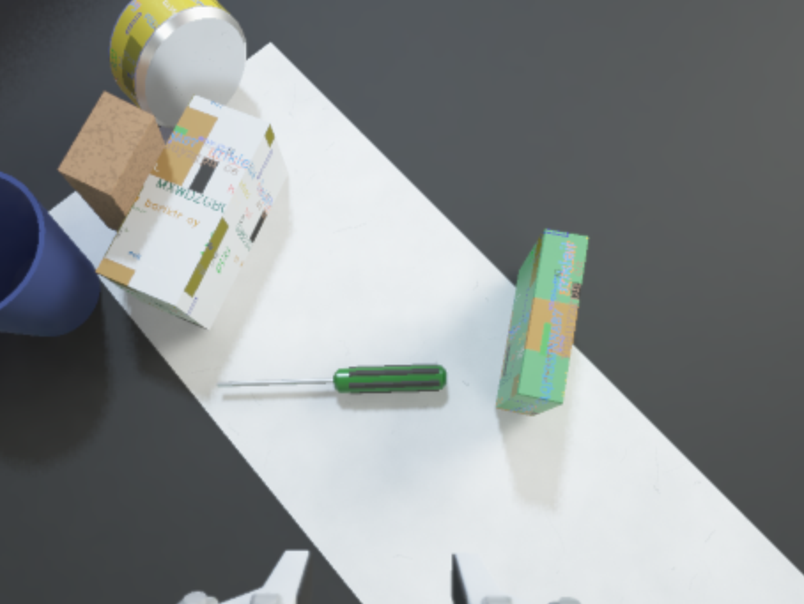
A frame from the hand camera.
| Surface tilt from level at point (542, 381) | 0 deg |
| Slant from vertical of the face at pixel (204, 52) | 0 deg |
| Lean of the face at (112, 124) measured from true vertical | 76 deg |
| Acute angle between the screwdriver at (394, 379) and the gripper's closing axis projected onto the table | 2 deg |
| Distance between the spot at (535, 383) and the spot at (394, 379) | 4 inches |
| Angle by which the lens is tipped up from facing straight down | 17 deg |
